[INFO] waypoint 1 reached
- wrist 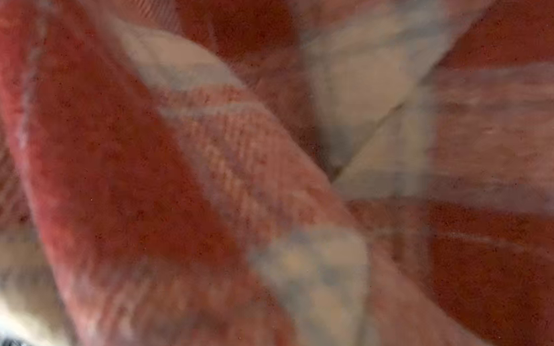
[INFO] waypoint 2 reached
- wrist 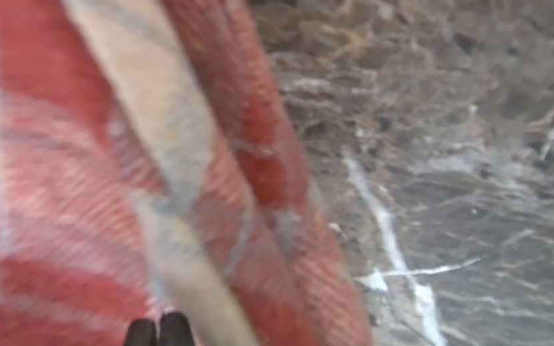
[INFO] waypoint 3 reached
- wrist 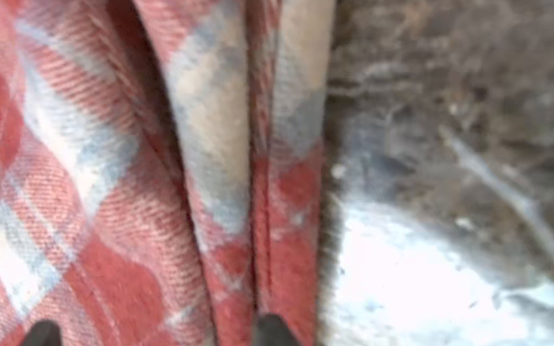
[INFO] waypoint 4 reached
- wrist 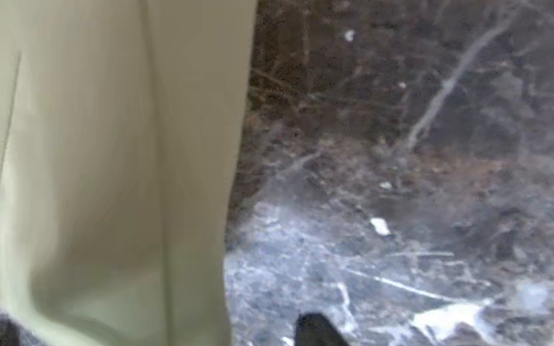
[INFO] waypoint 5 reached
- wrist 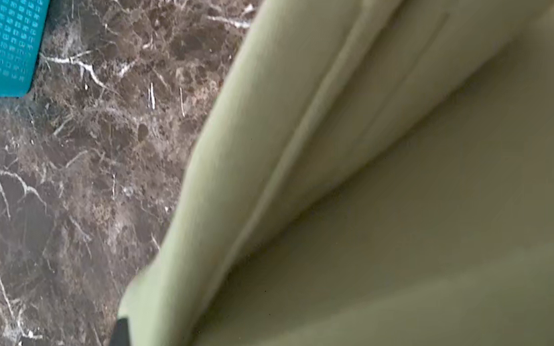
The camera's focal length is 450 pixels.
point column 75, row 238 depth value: 46.4 cm
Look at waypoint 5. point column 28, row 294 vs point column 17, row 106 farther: point column 17, row 106
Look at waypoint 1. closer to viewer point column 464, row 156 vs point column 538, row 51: point column 538, row 51
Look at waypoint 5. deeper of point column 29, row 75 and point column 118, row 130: point column 29, row 75
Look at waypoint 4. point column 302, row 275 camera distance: 14.5 cm
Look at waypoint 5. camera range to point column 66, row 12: 53.6 cm
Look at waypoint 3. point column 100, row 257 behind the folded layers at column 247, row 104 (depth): 3.8 cm
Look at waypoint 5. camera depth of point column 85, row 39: 50.4 cm
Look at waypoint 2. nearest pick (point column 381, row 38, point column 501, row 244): point column 381, row 38
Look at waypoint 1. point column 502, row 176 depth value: 15.1 cm
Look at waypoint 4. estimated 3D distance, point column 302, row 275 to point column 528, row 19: 8.3 cm
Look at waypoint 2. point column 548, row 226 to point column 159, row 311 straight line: 9.6 cm
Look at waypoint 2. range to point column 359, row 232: 13.0 cm
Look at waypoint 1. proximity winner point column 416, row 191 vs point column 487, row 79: point column 487, row 79
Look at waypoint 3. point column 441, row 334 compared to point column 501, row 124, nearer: point column 501, row 124
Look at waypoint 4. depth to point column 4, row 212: 13.2 cm
